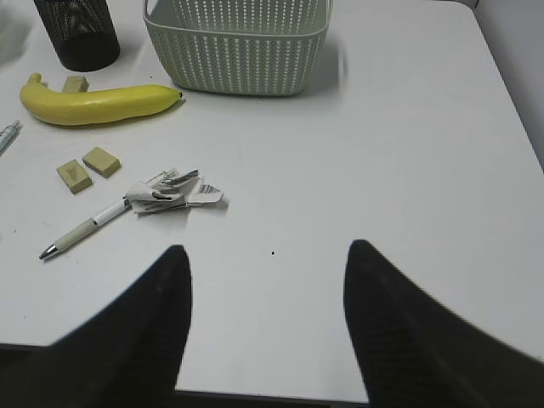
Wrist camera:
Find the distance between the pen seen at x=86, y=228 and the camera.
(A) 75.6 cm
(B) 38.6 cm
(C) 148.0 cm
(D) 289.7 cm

B

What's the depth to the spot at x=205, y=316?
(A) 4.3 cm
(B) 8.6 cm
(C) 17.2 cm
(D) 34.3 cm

D

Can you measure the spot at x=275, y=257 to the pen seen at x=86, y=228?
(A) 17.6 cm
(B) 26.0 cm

A

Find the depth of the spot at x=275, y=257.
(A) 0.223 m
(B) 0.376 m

B

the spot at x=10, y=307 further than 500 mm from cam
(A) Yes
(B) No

B

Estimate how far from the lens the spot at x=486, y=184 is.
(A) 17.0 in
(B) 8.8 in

A

